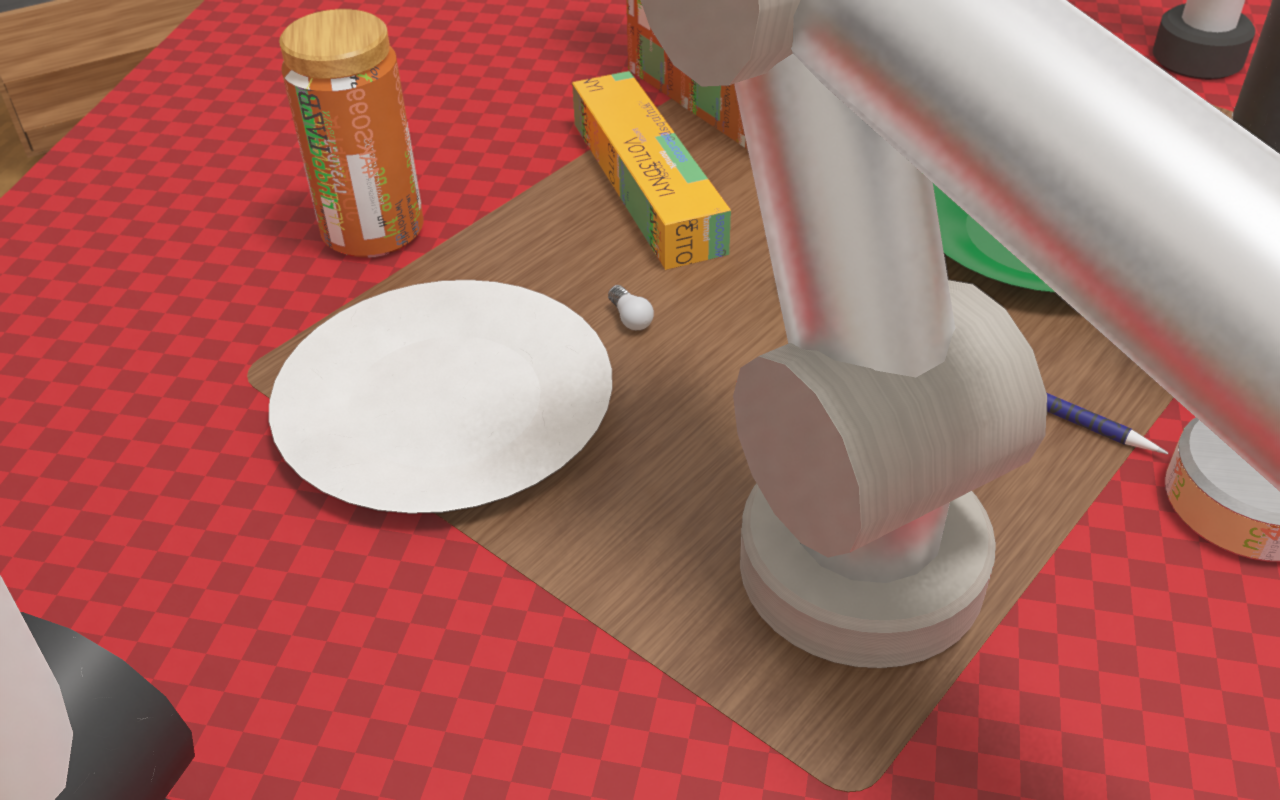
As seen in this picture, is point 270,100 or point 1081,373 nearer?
point 1081,373

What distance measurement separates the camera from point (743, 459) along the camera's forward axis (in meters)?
0.683

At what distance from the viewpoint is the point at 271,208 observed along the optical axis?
87.2 cm

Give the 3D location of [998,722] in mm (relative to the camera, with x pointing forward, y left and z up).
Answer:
(561, -162, -146)

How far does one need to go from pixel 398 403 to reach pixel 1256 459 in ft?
1.587

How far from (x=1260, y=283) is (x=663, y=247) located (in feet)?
1.624

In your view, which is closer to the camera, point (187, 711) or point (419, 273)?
point (187, 711)

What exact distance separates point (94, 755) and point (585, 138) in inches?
24.69

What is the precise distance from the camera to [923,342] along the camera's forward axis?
0.506m

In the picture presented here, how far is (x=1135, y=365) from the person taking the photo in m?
0.733

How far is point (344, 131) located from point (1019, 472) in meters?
0.444

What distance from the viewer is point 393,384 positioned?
28.65 inches

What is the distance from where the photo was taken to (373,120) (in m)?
0.758

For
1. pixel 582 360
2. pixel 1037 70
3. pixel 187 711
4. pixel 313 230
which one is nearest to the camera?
pixel 1037 70

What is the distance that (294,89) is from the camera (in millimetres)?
745

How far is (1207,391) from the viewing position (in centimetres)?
35.0

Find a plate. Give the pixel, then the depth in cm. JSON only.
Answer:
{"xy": [440, 396], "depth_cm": 71.9}

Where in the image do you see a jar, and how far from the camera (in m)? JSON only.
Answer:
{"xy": [352, 131], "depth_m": 0.756}

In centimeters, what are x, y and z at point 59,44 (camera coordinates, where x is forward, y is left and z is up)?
(183.9, 86.2, 52.8)
